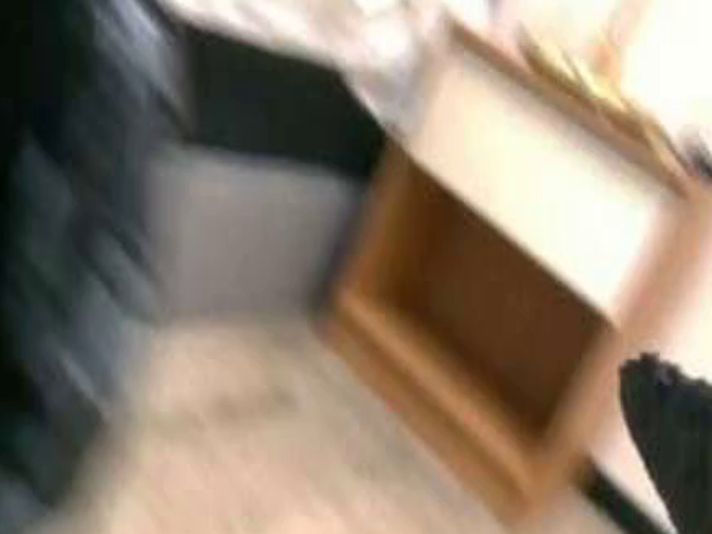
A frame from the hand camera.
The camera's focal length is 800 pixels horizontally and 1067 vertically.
how far away is the spot at (441, 376) from the camera in this shot
Answer in centimeters. Answer: ~129.9 centimetres.
The spot at (441, 376) to the spot at (562, 108), how far? Answer in centimeters. Answer: ~35.3 centimetres.
Along the viewing direction, how far away is the spot at (562, 108)? Answer in centimeters. Answer: ~115.8 centimetres.
At what distance from the camera does the spot at (709, 13) appear? Answer in centimeters. Answer: ~137.4 centimetres.
